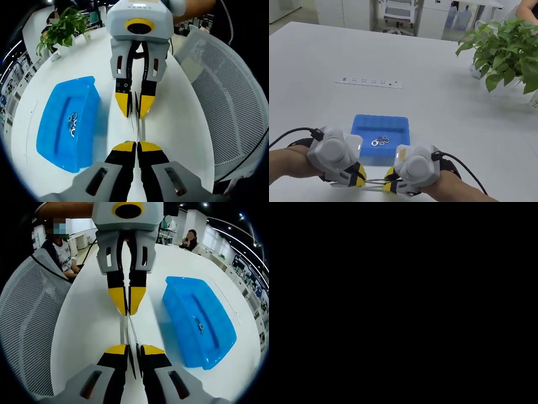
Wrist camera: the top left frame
the tweezers at (137, 122) distance from viewpoint	155mm
distance from camera to the spot at (67, 120)	151mm
the spot at (135, 170) range from camera	107mm
proximity winner the spot at (89, 152) vs the spot at (102, 49)	the spot at (89, 152)
distance camera to the spot at (137, 131)	146mm
